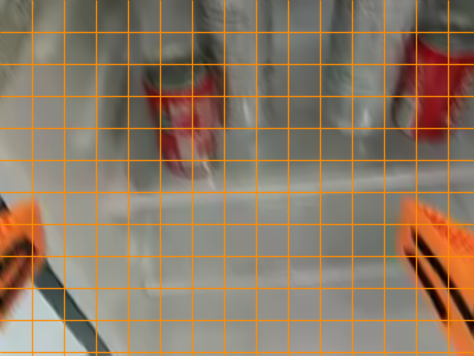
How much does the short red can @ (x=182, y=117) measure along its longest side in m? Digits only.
0.109
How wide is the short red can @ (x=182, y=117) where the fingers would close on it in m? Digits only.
0.056
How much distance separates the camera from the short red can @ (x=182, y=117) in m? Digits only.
0.363
